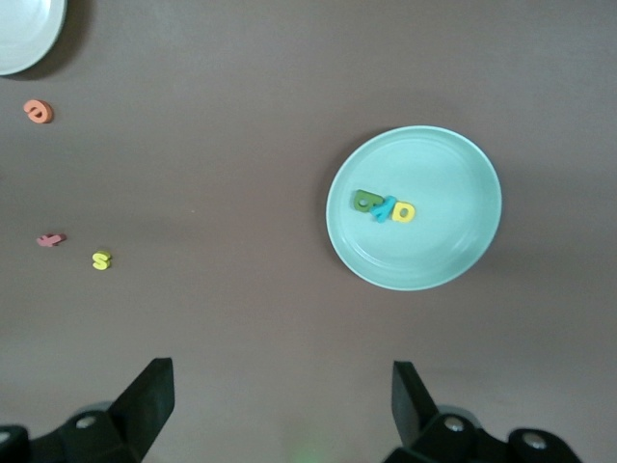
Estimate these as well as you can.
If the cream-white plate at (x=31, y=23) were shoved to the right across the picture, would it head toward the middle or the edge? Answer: the middle
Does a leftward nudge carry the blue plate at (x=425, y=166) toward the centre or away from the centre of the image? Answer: toward the centre
